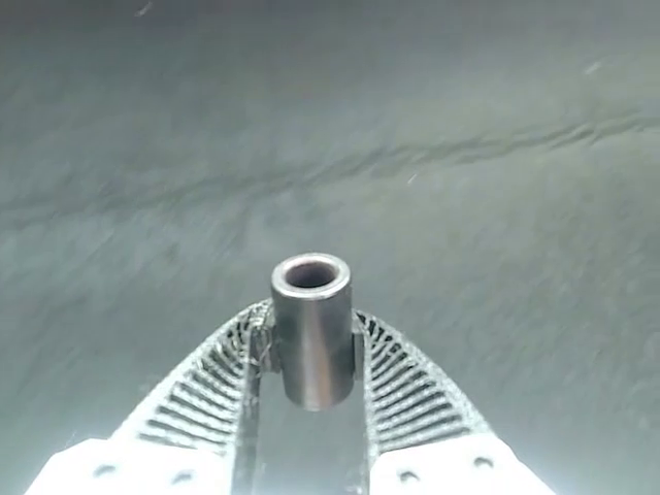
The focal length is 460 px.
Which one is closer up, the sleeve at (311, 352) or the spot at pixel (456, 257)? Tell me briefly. Should be the sleeve at (311, 352).
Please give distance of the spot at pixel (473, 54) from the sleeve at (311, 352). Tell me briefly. Roughly 29.9 cm in a straight line.
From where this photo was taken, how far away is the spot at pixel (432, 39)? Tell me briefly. About 33.8 cm from the camera.
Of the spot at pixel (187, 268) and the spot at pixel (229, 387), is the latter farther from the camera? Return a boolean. false
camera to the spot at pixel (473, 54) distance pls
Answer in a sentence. It's about 34.0 cm away.
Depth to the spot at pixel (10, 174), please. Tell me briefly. 22.7 cm.
